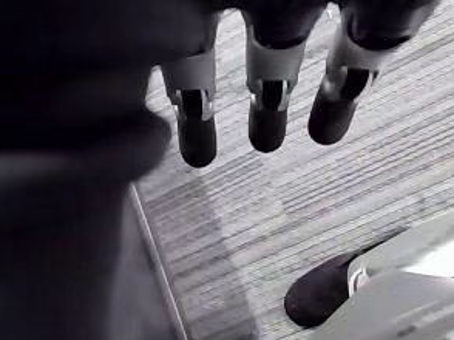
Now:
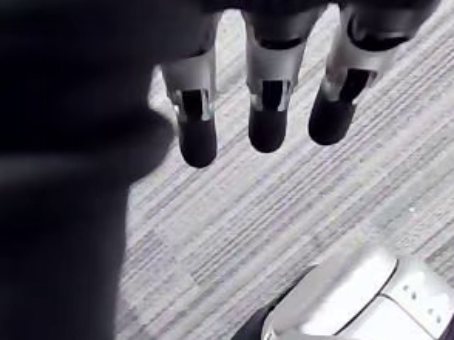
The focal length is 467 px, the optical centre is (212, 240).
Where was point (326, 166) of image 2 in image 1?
out of view
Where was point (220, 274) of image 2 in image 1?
[311, 210]
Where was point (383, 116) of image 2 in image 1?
out of view
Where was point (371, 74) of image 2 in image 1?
on the gripper
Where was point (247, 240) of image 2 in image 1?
[349, 185]
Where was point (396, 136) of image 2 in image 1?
out of view
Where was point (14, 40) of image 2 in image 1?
on the gripper
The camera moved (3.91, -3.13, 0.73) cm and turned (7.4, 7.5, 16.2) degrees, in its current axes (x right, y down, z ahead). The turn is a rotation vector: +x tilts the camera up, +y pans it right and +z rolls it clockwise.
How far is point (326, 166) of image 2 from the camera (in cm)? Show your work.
Same point in image 1: out of view, so can't triangulate
Depth: about 68.7 cm
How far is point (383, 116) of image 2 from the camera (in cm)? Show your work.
Same point in image 1: out of view, so can't triangulate
Depth: about 68.4 cm
